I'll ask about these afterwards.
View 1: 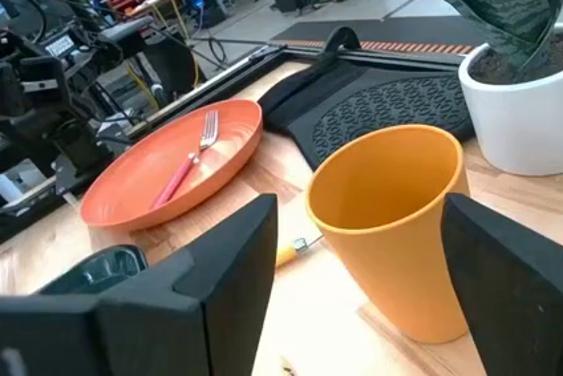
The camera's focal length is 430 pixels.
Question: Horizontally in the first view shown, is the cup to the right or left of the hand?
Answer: right

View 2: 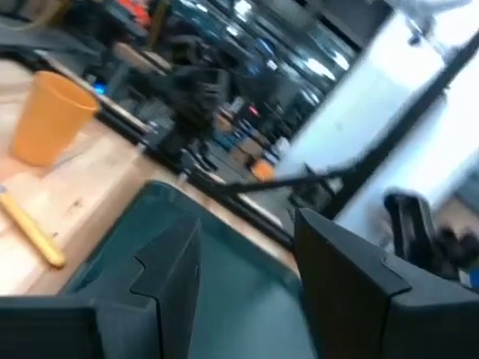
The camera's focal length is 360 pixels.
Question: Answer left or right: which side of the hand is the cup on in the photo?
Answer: left

